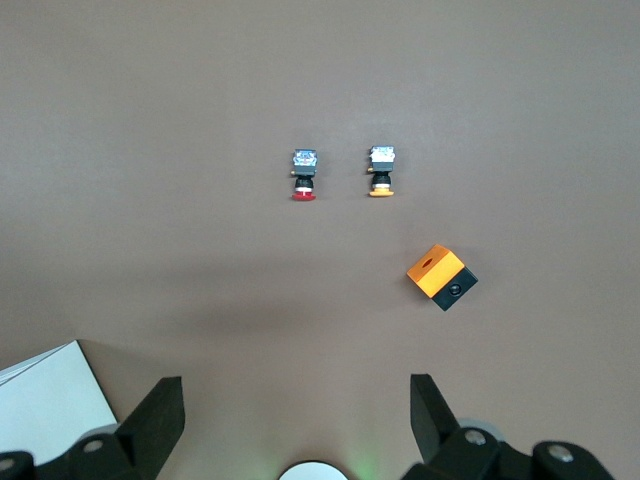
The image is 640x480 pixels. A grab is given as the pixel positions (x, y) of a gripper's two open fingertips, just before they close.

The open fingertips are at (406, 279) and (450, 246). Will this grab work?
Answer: Yes

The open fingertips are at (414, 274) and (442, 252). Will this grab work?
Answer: No

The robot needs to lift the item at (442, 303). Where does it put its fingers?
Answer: [[419, 293], [466, 262]]

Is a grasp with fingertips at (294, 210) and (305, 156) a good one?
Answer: No

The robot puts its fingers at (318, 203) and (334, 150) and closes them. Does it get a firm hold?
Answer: No

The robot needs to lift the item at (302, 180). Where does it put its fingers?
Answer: [[287, 174], [320, 176]]

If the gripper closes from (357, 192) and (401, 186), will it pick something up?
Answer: Yes

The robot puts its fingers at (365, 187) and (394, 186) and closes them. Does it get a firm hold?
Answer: Yes

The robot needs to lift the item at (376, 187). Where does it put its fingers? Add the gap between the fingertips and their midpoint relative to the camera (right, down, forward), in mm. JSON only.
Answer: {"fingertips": [[360, 171], [396, 172]], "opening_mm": 58, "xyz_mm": [92, -113, 629]}

